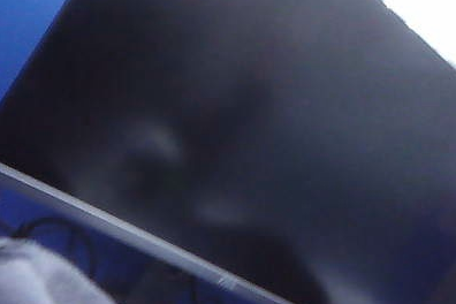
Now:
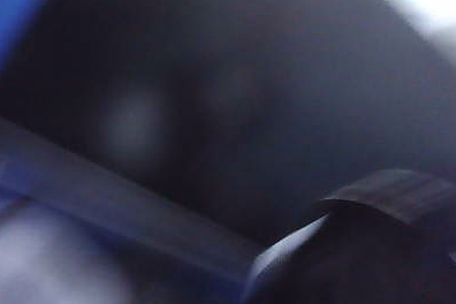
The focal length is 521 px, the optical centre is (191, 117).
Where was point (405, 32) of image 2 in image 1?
[422, 56]
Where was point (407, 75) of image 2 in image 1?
[423, 98]
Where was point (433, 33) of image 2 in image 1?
[449, 58]
